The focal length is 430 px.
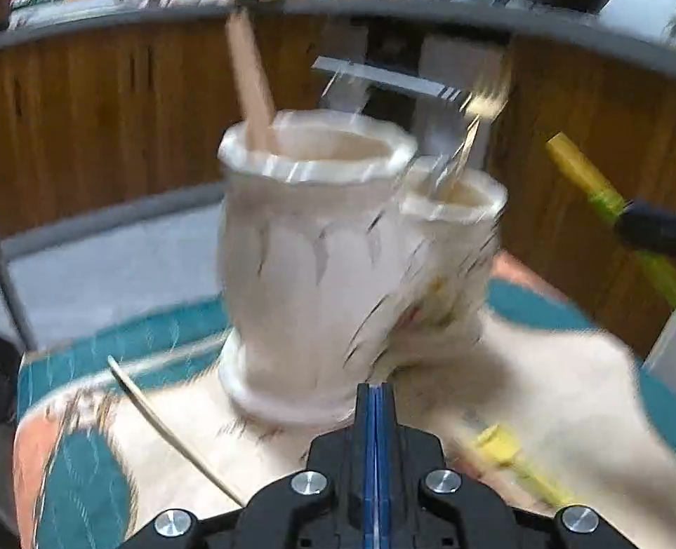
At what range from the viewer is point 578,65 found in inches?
21.07

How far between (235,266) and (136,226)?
150.3cm

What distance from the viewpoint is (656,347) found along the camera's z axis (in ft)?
1.485

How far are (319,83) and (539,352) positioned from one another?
1.022 metres

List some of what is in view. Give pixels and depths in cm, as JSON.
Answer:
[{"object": "smaller holder", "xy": [451, 255], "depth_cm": 22.7}, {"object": "loose chopstick", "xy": [182, 447], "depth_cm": 21.6}, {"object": "yellow-green plastic spoon", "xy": [587, 178], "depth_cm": 17.5}, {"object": "yellow utensil", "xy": [507, 451], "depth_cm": 22.3}, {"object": "larger holder", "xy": [310, 262], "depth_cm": 17.1}]

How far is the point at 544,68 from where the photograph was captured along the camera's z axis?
586 mm

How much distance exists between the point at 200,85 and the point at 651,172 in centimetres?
139.9

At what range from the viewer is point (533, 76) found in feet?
1.996

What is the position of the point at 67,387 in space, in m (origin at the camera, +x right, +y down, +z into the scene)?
(-0.171, 0.068, 0.226)

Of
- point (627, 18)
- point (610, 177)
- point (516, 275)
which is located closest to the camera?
point (516, 275)

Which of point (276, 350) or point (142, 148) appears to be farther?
point (142, 148)

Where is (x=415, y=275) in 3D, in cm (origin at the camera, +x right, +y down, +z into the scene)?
(3.9, 0.1, 21.6)

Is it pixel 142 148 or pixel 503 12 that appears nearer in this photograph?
pixel 503 12

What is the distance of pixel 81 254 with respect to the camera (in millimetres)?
1315

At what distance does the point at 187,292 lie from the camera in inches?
47.18

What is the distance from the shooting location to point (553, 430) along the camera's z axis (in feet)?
0.787

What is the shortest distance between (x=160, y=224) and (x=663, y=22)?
5.726 ft

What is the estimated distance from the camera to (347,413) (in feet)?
0.744
